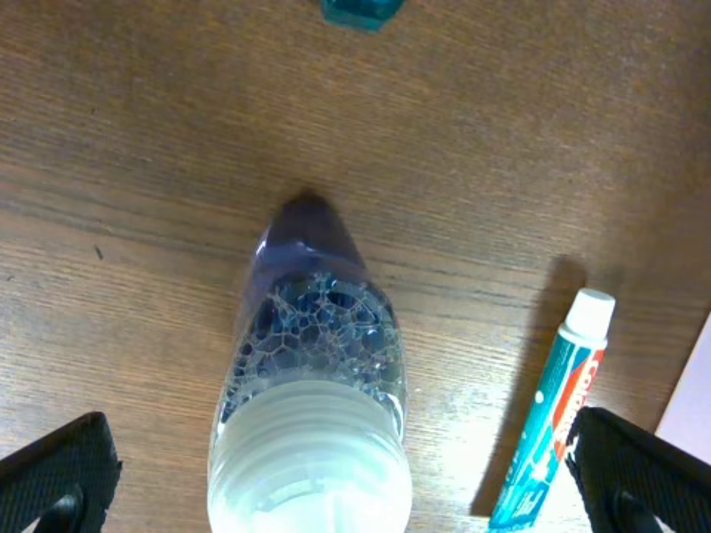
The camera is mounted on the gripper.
From the viewpoint of this photo, the surface at (382, 197) is 0.20 metres away.
Of the surface at (122, 307) and the surface at (627, 412), the more remote from the camera is the surface at (627, 412).
From where the picture was taken, the surface at (508, 378) is about 0.24 metres away.
